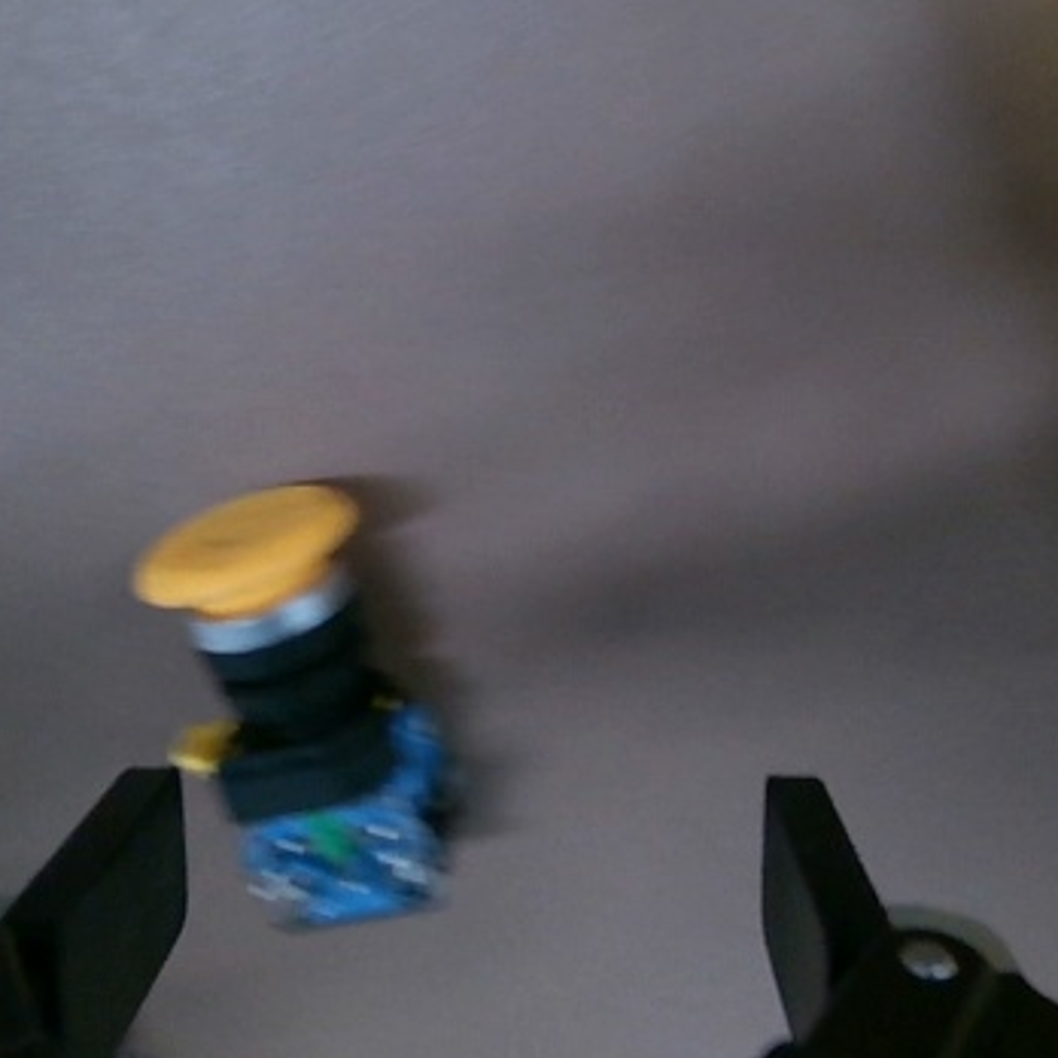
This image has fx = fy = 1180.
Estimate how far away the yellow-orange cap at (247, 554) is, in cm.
20.2
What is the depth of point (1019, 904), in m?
0.237
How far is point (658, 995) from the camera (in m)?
0.251
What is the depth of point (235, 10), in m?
0.205
